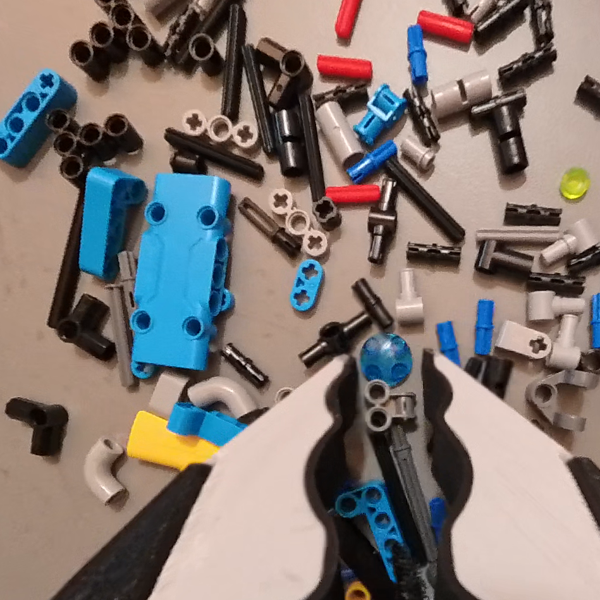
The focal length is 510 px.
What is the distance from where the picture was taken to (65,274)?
0.589ft

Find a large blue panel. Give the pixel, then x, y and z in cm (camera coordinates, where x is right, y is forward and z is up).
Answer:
(182, 265), at (-3.2, 16.3, 0.7)

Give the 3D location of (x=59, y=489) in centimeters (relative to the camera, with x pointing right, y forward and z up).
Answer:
(-7.6, 17.5, -6.5)

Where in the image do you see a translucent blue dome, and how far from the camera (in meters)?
(384, 356), 0.149 meters

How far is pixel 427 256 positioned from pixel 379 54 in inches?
2.41

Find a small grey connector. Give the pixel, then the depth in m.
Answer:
(379, 396), 0.151 m

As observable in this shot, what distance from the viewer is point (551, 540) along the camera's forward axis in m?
0.066

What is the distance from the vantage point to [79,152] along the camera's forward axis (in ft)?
0.588

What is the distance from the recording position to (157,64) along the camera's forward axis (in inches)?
7.27

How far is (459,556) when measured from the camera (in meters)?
0.066

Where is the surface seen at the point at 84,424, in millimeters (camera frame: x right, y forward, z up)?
(-67, 176, -43)

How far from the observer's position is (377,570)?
0.447 ft

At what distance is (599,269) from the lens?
14.0 centimetres

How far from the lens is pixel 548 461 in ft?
0.270
